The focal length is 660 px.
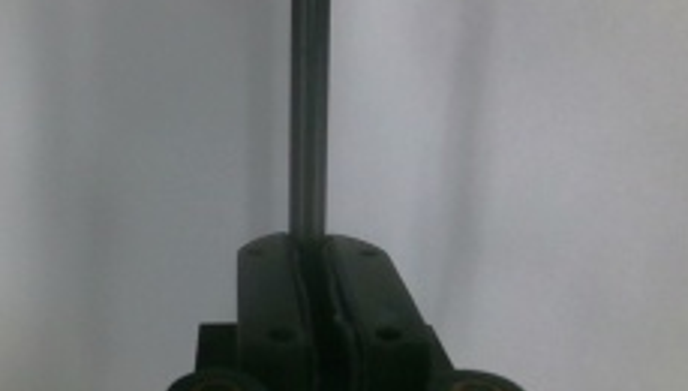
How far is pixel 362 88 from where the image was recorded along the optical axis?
0.151 metres

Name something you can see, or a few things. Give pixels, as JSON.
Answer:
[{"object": "strip", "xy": [304, 70]}]

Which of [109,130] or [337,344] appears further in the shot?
[109,130]

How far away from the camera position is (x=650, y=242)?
14.9 cm

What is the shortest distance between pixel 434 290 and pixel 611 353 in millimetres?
39

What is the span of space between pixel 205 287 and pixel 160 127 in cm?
3.9

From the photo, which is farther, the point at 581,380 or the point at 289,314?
the point at 581,380

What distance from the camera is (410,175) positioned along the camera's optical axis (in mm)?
150

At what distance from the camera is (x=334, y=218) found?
0.491 feet

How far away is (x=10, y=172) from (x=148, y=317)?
49 millimetres

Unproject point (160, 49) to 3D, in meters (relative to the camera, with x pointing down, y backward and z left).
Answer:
(-0.034, -0.152, 0.043)

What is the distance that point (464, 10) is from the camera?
0.152 metres

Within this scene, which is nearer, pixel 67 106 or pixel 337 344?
pixel 337 344

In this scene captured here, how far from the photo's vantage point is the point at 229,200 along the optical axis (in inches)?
5.89

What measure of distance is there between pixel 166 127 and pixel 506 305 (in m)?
0.086

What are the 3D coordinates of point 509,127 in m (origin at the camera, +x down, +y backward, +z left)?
(-0.014, -0.150, -0.035)

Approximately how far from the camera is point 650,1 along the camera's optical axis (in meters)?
0.152

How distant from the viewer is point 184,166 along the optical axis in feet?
0.492
